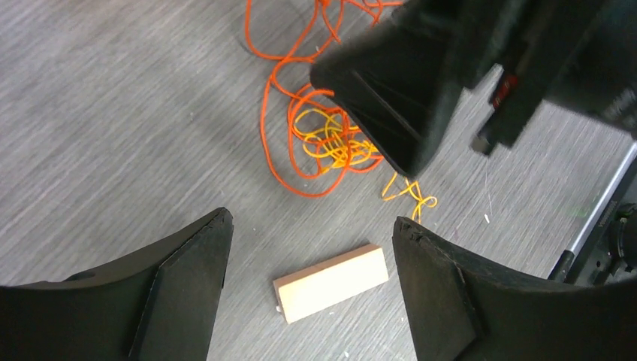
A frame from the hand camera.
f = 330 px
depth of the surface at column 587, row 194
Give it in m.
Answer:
0.320 m
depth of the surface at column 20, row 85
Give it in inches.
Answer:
6.4 in
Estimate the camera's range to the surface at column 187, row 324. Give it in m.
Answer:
0.099 m
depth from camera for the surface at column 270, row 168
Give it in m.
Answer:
0.207 m
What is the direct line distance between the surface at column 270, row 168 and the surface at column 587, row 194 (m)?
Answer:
0.320 m
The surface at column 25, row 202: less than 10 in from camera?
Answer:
yes
